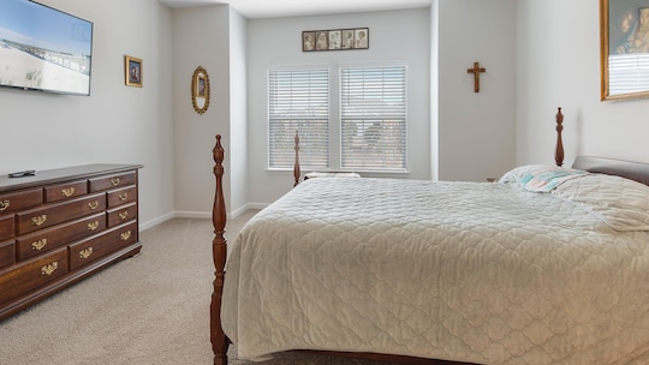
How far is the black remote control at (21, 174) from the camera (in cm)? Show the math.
Edges: (7, 176), (35, 172)
Physical span across the line of sight ≈ 21.3 cm
Span in pixels = √((35 - 7)² + (176 - 172)²) = 28 px
Focal length ≈ 350 px
Distance = focal length · physical span / span in pixels = 350 · 21.3 / 28 = 266.2 cm
